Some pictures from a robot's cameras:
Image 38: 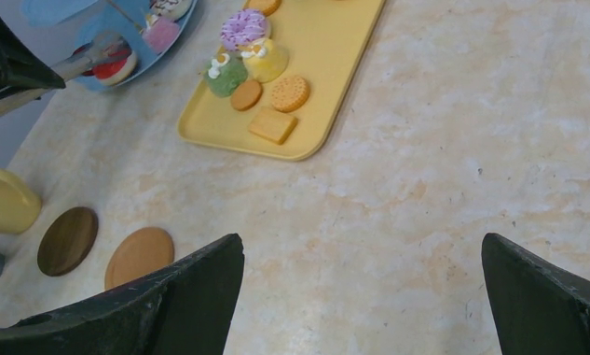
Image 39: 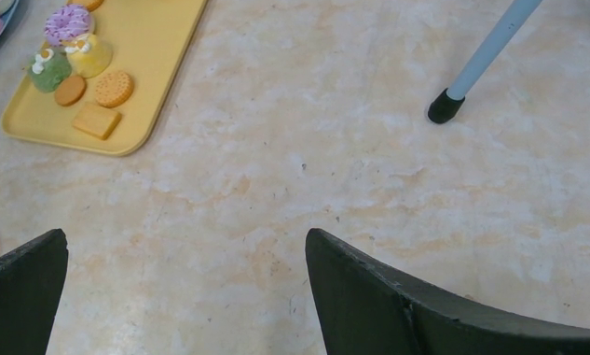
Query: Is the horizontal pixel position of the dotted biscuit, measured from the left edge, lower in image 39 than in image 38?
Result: yes
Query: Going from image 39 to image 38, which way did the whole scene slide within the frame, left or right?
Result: right
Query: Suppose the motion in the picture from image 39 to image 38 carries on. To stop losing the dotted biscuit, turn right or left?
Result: right
